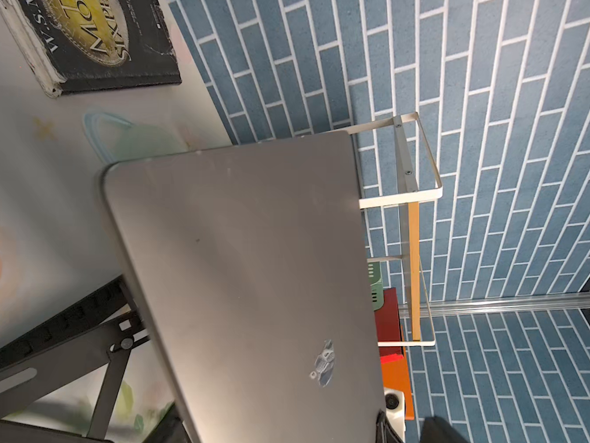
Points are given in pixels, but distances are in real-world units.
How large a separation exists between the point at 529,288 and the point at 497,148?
1.616ft

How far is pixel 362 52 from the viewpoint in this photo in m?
0.54

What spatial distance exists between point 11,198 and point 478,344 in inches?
41.49

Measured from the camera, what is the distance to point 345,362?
0.22 m

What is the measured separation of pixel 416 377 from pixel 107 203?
0.97m

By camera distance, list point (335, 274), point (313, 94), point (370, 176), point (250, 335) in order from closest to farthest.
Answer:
point (250, 335) → point (335, 274) → point (313, 94) → point (370, 176)

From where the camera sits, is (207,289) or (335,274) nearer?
(207,289)

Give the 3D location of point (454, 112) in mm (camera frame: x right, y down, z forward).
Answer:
(301, -189, 576)

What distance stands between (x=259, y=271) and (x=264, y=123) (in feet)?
1.83

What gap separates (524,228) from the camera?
71.6cm

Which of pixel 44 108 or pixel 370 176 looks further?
pixel 370 176

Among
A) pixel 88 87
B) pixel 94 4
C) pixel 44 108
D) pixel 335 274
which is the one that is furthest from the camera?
pixel 94 4

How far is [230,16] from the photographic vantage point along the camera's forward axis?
1.775 feet

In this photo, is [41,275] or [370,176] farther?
[370,176]

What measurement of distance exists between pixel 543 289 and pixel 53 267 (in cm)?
112.0

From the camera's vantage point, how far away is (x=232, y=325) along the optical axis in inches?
4.57

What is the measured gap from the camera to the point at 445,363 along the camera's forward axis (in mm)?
842

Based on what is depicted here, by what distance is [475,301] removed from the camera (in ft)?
3.00

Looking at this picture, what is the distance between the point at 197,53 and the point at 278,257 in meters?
0.56

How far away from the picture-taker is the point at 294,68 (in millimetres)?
576

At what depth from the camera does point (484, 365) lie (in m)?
0.80

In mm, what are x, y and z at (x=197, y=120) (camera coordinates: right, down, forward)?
(-175, -164, 555)

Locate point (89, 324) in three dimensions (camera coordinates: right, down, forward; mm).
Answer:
(-204, 97, 291)
